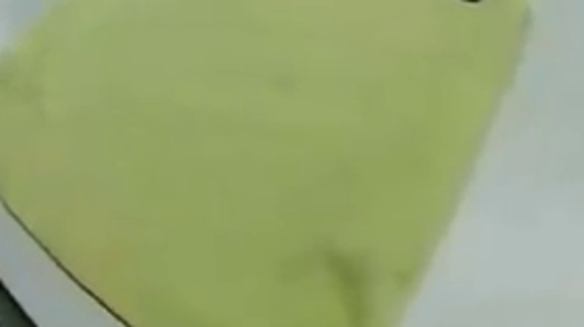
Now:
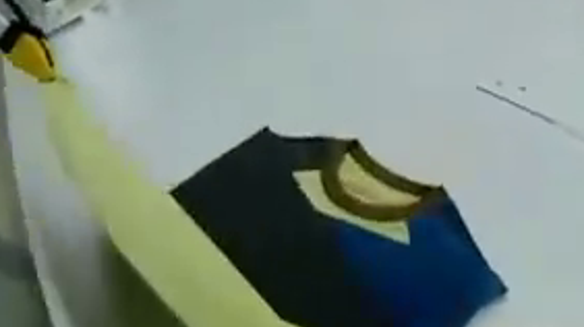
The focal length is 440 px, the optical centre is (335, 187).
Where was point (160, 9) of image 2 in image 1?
out of view
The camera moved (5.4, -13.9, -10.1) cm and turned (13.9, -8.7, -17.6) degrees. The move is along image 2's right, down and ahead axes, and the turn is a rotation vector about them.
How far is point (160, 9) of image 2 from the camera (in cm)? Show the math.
In image 1: out of view, so can't triangulate
Depth ≈ 103.5 cm
